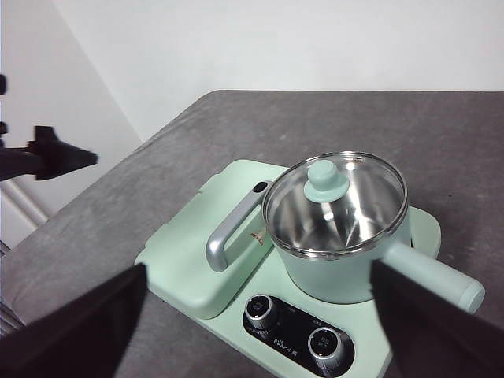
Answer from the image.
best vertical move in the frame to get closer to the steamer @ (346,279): down
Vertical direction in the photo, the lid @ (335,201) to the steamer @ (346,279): down.
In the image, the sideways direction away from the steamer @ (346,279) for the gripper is left.
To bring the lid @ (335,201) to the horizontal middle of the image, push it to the left.
